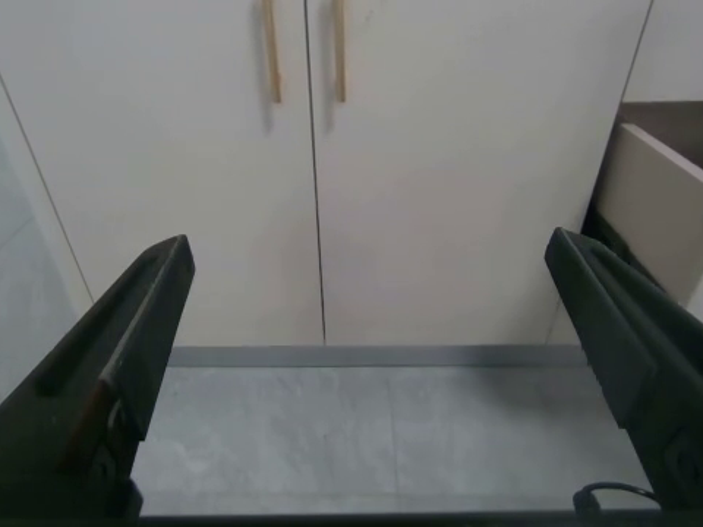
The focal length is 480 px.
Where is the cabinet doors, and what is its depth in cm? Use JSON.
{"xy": [456, 161], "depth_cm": 67.7}
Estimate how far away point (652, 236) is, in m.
0.605
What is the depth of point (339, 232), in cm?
74.8
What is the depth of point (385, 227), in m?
0.742
